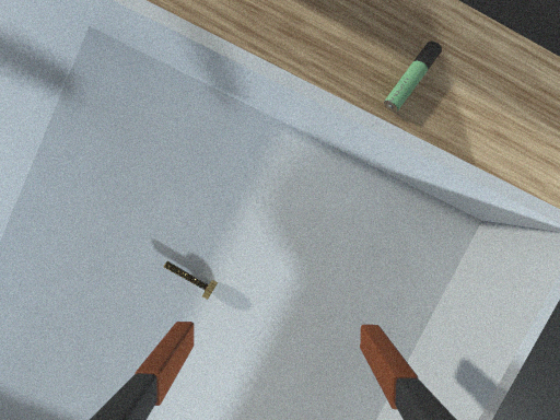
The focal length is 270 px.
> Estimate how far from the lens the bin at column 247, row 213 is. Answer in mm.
about 175 millimetres
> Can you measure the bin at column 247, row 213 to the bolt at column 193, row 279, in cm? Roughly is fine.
about 5 centimetres
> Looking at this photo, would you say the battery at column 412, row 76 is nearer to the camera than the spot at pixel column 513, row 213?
no
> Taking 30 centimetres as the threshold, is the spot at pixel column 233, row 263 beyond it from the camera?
no
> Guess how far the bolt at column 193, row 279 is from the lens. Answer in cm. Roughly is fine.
about 17 centimetres
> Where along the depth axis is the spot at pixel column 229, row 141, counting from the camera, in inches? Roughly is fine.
about 7 inches
